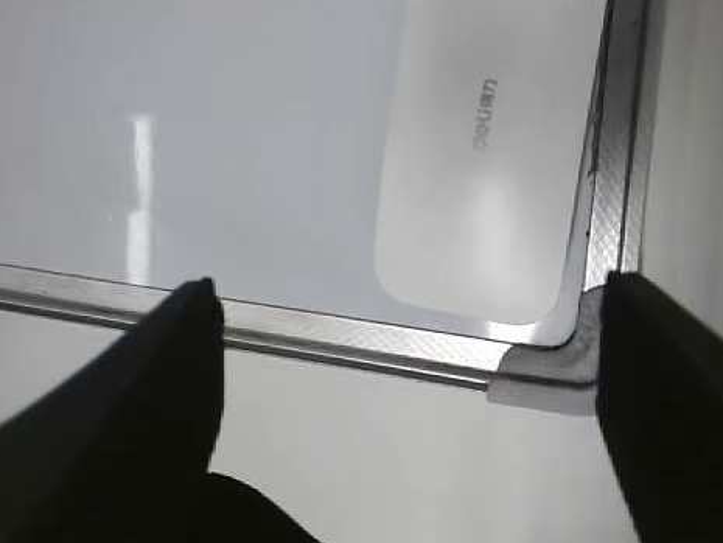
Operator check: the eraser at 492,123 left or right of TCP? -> right
